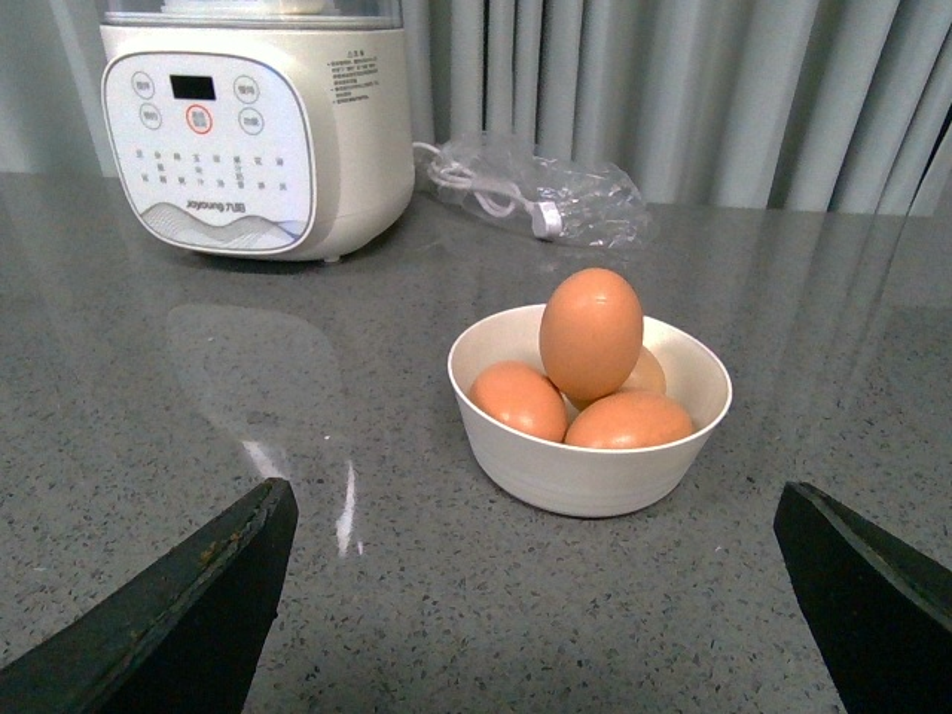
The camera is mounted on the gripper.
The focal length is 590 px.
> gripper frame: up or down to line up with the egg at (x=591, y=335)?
Down.
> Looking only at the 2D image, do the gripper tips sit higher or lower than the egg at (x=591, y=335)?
Lower.
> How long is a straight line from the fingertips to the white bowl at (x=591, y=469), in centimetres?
11.5 cm.
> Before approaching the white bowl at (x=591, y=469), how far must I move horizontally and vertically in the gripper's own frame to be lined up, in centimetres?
Right 3.2 cm, down 6.7 cm.
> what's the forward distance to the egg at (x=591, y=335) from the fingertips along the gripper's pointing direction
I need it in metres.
0.131 m.
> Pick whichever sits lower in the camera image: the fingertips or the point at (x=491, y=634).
The point at (x=491, y=634).
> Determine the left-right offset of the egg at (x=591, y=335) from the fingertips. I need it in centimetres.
Right 3.6 cm.
